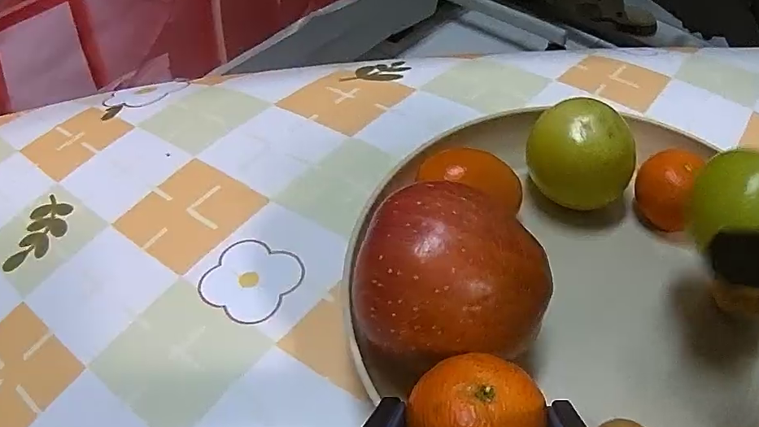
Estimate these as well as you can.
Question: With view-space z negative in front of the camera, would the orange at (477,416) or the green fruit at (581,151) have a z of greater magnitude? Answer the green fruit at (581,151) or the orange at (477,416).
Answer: the green fruit

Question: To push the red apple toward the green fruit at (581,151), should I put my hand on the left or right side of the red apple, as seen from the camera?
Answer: left

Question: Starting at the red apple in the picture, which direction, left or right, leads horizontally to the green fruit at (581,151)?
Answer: right

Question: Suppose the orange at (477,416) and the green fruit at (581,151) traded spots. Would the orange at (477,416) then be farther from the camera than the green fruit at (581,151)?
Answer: yes

